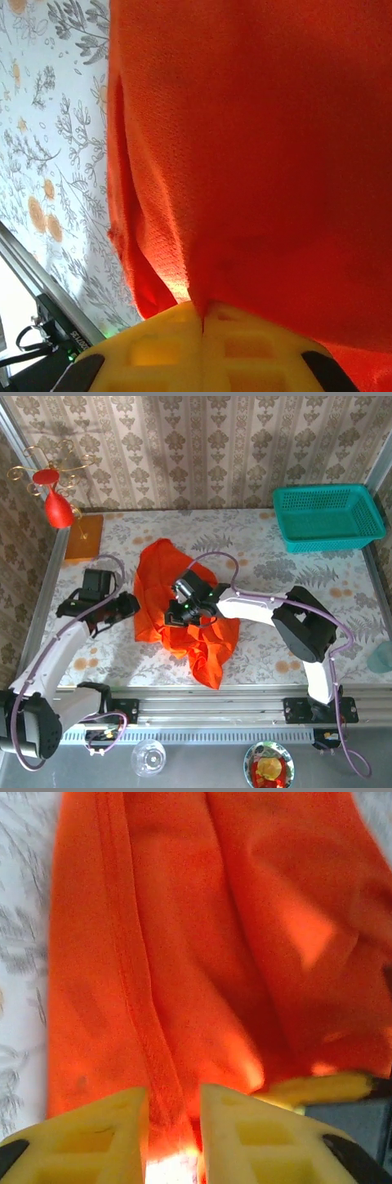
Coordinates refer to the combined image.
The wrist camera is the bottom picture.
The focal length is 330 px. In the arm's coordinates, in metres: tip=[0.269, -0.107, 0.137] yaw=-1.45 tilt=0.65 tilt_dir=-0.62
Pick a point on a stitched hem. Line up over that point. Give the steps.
Stitched hem: at (140, 997)
Where the gripper would land: (93, 1047)
Error right in the image ≈ 0.023 m
Error up in the image ≈ 0.026 m
Image right, in the arm's axes = (cos(yaw), sin(yaw)) = (cos(-1.45), sin(-1.45)) = (0.121, -0.993)
Image up, in the arm's axes = (-sin(yaw), cos(yaw)) = (0.993, 0.121)
Move = error right × image right + error up × image up = 0.023 × (0.121, -0.993) + 0.026 × (0.993, 0.121) = (0.029, -0.020) m
New position = tip + move = (0.269, -0.107) + (0.029, -0.020) = (0.298, -0.127) m
Length of the move = √(0.029² + (-0.020)²) = 0.035 m
Lined up before the move (within 0.02 m)? 0.035 ≥ 0.02, so no
